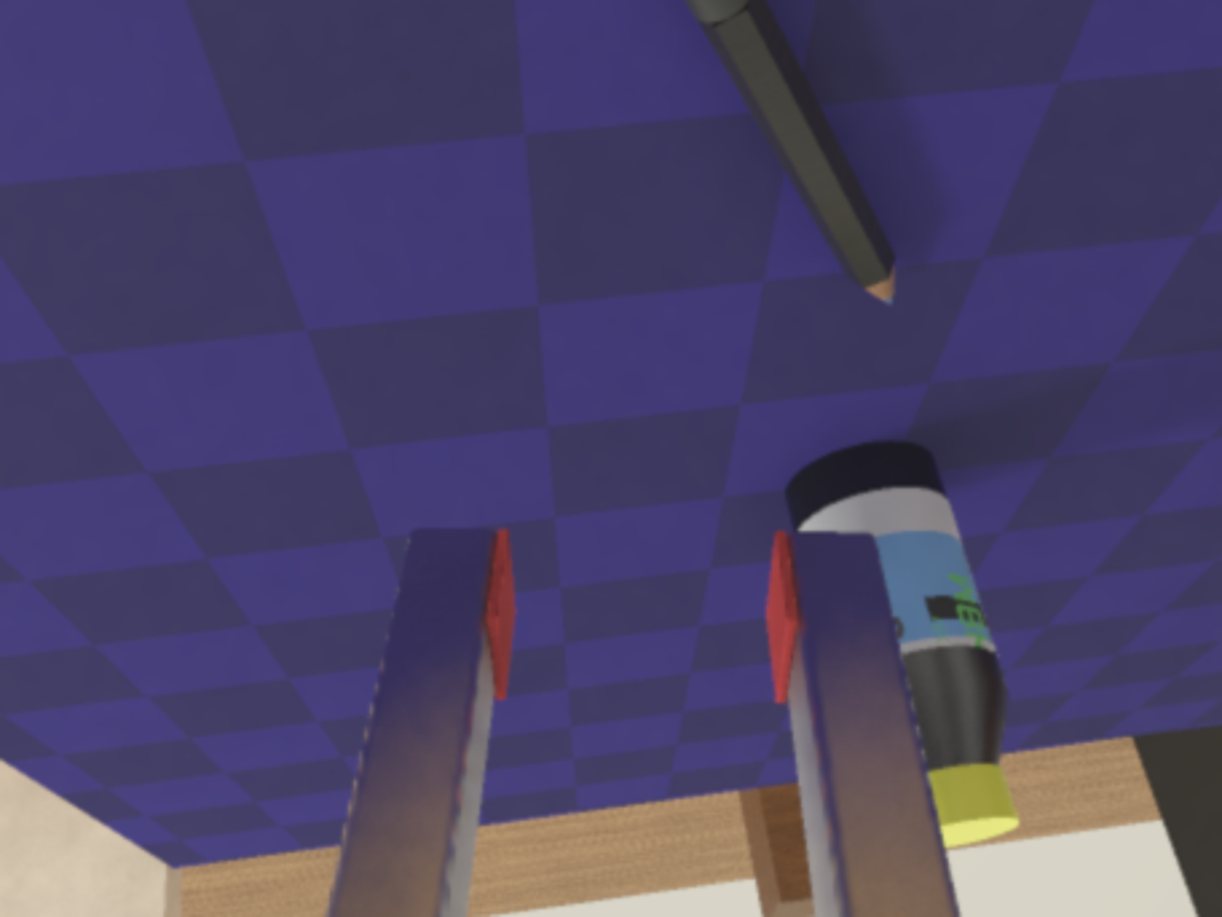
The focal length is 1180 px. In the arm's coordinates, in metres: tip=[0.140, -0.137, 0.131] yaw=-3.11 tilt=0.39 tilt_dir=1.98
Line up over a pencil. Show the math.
Pencil: at (781, 100)
Spot straight below the gripper: (569, 139)
Error right in the picture: about 0.034 m
Error up in the picture: about 0.014 m
Picture right, in the arm's axes = (cos(yaw), sin(yaw)) = (cos(-3.11), sin(-3.11)) = (-1.000, -0.032)
Picture up, in the arm's axes = (-sin(yaw), cos(yaw)) = (0.032, -1.000)
Move = error right * picture right + error up * picture up = 0.034 * (-1.000, -0.032) + 0.014 * (0.032, -1.000) = (-0.034, -0.015) m
Target = tip + move = (0.140, -0.137) + (-0.034, -0.015) = (0.106, -0.152) m
Length of the move = sqrt((-0.034)^2 + (-0.015)^2) = 0.037 m
Lined up to begin with (within 0.02 m)? 0.037 >= 0.02, so no
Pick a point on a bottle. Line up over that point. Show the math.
Bottle: at (928, 618)
Spot straight below the gripper: (569, 139)
Error right in the picture: about 0.079 m
Error up in the picture: about -0.123 m
Picture right, in the arm's axes = (cos(yaw), sin(yaw)) = (cos(-3.11), sin(-3.11)) = (-1.000, -0.032)
Picture up, in the arm's axes = (-sin(yaw), cos(yaw)) = (0.032, -1.000)
Move = error right * picture right + error up * picture up = 0.079 * (-1.000, -0.032) + (-0.123) * (0.032, -1.000) = (-0.083, 0.120) m
Target = tip + move = (0.140, -0.137) + (-0.083, 0.120) = (0.057, -0.017) m
Length of the move = sqrt((-0.083)^2 + 0.120^2) = 0.146 m
Lined up to begin with (within 0.02 m)? 0.146 >= 0.02, so no
